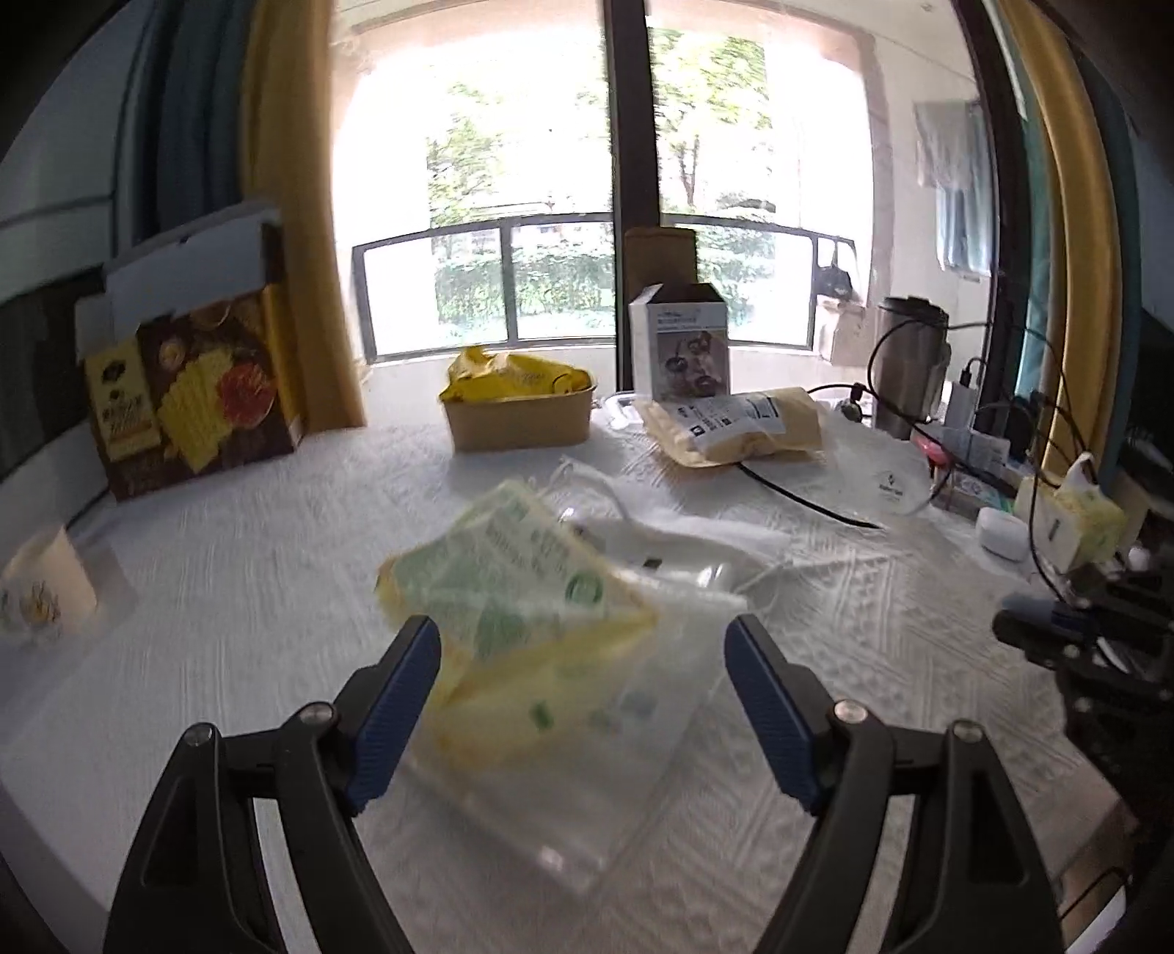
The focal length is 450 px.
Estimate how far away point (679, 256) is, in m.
0.465
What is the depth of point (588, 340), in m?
2.116
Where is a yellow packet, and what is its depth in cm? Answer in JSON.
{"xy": [478, 376], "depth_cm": 43.9}
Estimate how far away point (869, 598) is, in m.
0.233
